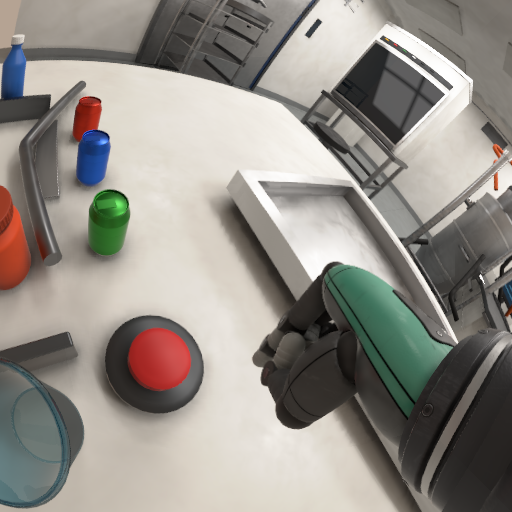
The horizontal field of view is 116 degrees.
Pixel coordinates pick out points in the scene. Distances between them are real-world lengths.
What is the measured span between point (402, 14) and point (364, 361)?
6589 mm

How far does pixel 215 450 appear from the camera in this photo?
23.9cm

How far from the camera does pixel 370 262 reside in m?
0.66

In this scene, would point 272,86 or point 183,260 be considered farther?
point 272,86

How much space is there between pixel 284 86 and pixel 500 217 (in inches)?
178.53

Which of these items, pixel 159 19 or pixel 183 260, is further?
pixel 159 19

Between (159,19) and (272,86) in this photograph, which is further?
(272,86)

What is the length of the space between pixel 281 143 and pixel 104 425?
937 mm

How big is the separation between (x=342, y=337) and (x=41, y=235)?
31.7 centimetres

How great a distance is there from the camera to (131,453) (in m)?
0.19

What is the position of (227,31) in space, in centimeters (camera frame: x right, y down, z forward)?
(-32.4, -254.9, 206.9)

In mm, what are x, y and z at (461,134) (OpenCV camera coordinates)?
(4749, -2808, 4012)

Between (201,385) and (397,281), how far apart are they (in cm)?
65.9

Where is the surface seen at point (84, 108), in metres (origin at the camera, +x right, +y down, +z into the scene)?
(-0.305, -0.262, 0.324)

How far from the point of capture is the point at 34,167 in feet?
0.83

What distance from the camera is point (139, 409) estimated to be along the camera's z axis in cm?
21.0

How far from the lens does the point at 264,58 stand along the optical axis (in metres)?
3.48

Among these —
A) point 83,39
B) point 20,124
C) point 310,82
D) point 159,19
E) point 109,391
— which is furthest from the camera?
point 310,82

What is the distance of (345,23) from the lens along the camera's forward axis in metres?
3.29

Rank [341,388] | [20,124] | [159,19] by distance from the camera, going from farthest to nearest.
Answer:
[159,19], [20,124], [341,388]

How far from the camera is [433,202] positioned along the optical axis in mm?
4944

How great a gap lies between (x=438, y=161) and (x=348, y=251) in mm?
6129

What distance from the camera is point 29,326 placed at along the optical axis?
20.0 cm
